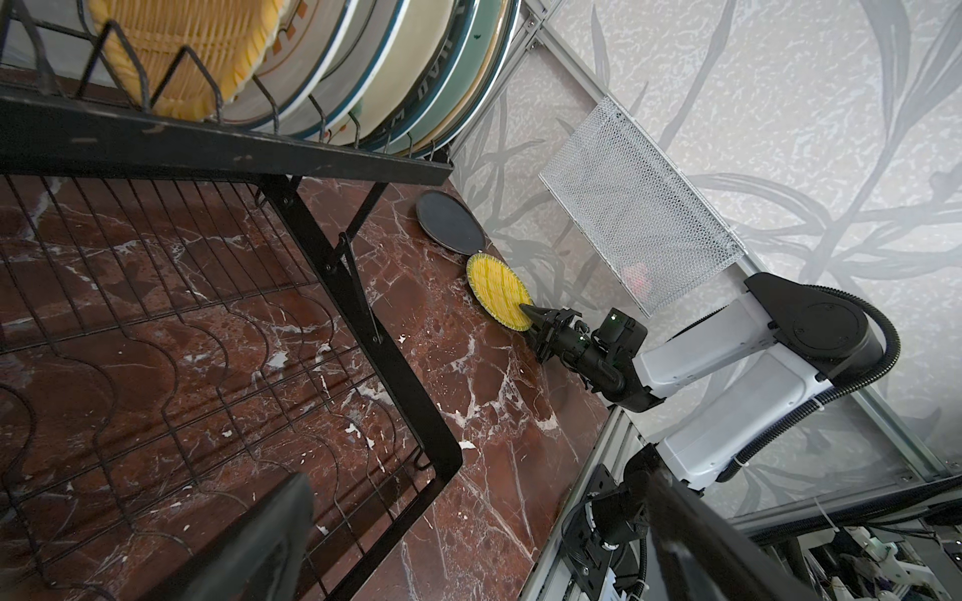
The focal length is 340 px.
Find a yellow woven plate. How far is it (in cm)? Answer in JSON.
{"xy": [499, 289], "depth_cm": 70.4}
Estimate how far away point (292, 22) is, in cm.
16.1
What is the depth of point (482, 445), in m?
0.460
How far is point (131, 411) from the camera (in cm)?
25.5
